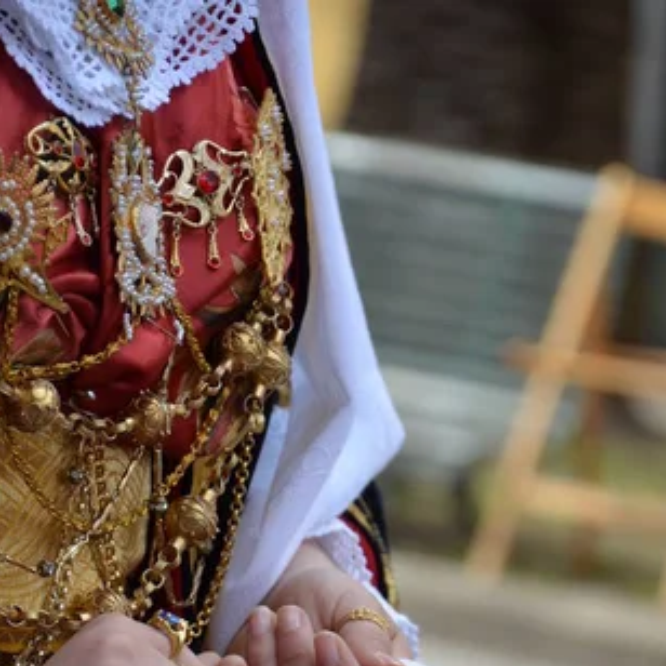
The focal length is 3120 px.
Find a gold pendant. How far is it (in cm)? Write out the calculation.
Pixel: (139, 232)
Edge pixels: (130, 128), (148, 318)
Apparent size = sqrt((148 - 130)**2 + (318 - 128)**2) = 191 px
Physical size ~ 6.9 cm
Distance from the camera = focal length * physical size / apparent size = 3120 * 6.9 / 191 = 112.7 cm
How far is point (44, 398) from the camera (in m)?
1.111
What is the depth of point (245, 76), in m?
1.201
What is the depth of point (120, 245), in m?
1.119
